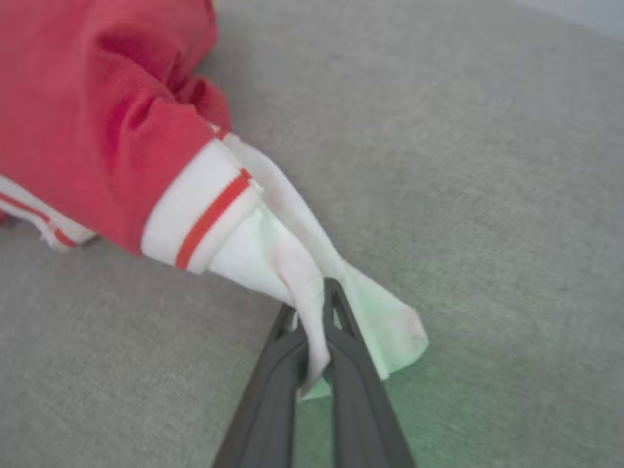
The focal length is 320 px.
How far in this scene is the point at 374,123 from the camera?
6.71 inches

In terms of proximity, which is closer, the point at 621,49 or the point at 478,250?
the point at 478,250

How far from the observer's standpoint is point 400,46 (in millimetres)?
190

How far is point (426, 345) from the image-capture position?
5.24 inches

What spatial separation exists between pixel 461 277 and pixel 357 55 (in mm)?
138

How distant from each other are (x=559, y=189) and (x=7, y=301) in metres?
0.278

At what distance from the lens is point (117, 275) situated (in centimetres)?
14.9

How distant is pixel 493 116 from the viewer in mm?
173

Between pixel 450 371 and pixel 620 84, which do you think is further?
pixel 620 84

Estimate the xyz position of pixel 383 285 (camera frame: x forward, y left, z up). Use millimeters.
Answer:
(143, -31, -23)

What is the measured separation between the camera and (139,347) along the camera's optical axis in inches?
5.54

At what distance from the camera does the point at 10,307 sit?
14.8 centimetres

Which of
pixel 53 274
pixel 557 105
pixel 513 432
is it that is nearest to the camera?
pixel 513 432

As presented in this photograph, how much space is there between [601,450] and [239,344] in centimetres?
15.5

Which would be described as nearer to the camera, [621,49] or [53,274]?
[53,274]

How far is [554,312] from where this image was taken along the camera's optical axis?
0.139 m

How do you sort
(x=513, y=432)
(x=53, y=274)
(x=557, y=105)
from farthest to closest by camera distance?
(x=557, y=105) > (x=53, y=274) > (x=513, y=432)

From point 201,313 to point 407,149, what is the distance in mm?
128

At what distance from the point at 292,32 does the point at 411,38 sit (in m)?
0.072

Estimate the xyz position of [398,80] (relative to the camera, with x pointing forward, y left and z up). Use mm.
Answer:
(181, -49, 87)

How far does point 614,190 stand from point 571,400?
4.19 inches

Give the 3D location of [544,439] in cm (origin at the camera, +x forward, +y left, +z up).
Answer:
(12.7, -9.4, -8.3)

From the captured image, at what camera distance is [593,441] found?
4.95 inches
